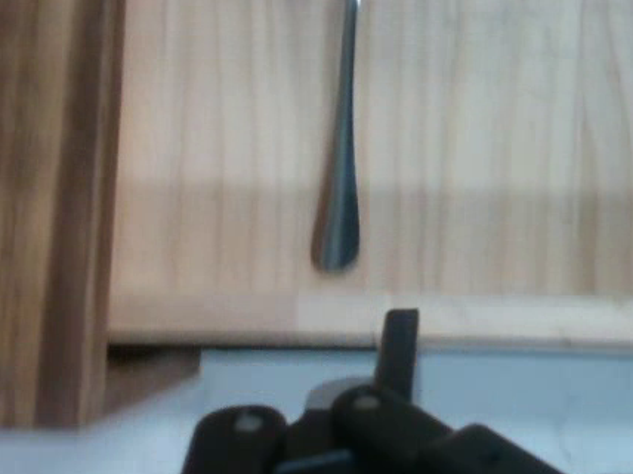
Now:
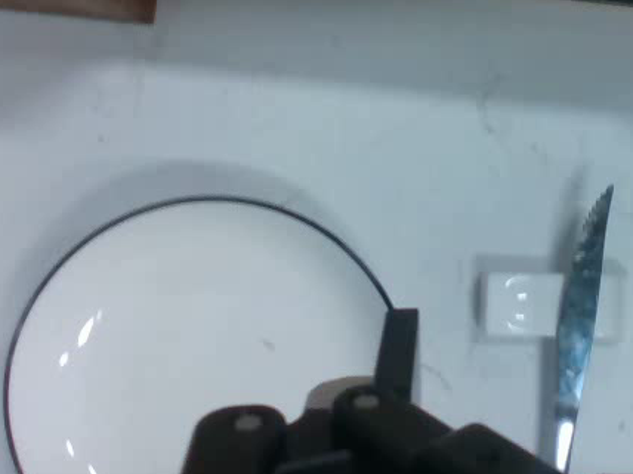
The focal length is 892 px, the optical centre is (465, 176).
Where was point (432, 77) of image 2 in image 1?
[503, 408]
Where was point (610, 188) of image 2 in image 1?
out of view
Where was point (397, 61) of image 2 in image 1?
[463, 393]
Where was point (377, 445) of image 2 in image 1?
on the gripper
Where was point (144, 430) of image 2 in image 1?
out of view
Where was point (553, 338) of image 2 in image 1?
out of view
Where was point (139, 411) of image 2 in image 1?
out of view
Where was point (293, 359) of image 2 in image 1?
out of view
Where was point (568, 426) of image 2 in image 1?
out of view
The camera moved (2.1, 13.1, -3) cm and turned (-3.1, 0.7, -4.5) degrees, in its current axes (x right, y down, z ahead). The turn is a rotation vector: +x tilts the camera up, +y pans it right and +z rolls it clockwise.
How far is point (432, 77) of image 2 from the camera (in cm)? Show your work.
Same point in image 1: (503, 408)
Lens distortion: small
With the camera's turn undone = (503, 408) rotated by (3.1, -0.7, 4.5) degrees = (475, 359)
Parallax in y = 359 - 77 = 282 px
Pixels from centre = 359 - 176 = 183 px
Depth = (focal length * move down - pixels from centre * move ahead) / parallax = (892 * 13.1 - 183 * (-3)) / 282 = (11685.2 - (-549)) / 282 = 12234.2 / 282 = 43.4 cm
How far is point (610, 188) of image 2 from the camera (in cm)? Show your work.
Same point in image 1: out of view, so can't triangulate
Depth by eye ≈ 42.4 cm
